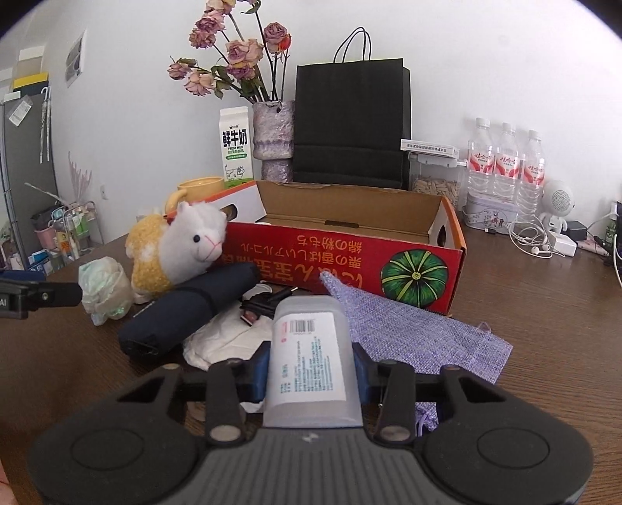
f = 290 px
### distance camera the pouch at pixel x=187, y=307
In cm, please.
~20.9 centimetres.

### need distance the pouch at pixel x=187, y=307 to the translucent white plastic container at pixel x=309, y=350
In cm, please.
~13.6 centimetres.

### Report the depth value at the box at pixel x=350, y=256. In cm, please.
~25.3 centimetres.

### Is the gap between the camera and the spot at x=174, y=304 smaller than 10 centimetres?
Nope.

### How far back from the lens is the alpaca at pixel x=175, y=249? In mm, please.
~241 millimetres.

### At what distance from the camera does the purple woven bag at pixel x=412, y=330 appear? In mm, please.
~200 millimetres.

